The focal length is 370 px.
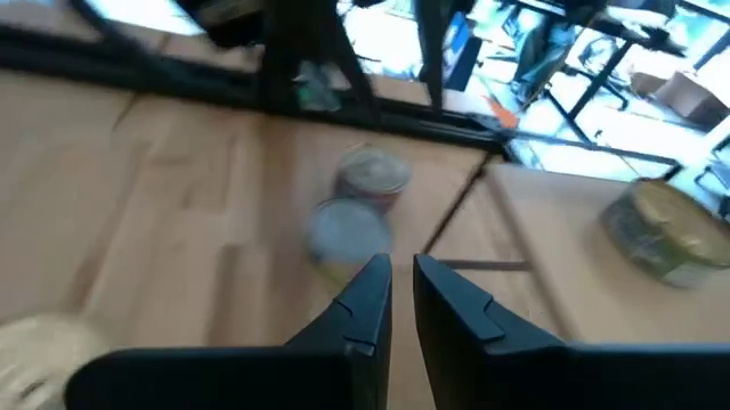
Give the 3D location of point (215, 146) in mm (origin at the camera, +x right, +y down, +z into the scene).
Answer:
(-181, -69, 424)

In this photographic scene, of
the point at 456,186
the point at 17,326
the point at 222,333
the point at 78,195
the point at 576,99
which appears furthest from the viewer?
the point at 576,99

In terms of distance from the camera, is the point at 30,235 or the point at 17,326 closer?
the point at 17,326

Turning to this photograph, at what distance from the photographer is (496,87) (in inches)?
115.41

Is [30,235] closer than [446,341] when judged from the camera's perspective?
No

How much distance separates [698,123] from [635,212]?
4035 mm

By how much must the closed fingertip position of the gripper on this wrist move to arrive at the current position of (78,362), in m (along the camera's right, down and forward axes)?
(-0.184, 0.074, 0.106)

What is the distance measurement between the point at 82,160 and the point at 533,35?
3215 mm

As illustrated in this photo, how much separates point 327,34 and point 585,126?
3.07 meters

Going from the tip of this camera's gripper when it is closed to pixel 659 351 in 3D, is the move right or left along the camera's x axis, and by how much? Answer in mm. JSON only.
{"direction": "right", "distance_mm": 17}

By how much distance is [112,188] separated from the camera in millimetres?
345

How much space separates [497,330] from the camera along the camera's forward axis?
0.205 ft

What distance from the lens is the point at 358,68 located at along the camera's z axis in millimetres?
165

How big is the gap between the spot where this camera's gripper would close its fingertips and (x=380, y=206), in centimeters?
28.8

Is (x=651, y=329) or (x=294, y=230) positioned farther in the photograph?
(x=294, y=230)

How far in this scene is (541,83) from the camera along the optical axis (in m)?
2.90

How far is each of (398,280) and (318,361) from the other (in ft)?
1.14

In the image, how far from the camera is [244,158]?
426mm

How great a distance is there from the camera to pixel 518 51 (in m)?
2.94

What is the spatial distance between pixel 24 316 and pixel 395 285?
290 mm

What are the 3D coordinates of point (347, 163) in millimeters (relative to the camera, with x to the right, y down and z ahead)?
(-27, -47, 411)

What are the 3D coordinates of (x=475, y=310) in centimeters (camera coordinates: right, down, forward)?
(2.0, 2.0, 7.0)

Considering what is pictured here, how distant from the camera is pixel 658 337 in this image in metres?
0.22

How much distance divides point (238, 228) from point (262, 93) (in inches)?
8.10

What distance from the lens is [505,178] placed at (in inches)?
11.56

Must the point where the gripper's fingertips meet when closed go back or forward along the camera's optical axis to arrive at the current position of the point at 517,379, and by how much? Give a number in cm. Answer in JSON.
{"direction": "back", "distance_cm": 6.3}

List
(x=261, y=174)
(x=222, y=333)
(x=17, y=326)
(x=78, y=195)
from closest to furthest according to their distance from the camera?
(x=17, y=326) < (x=222, y=333) < (x=78, y=195) < (x=261, y=174)
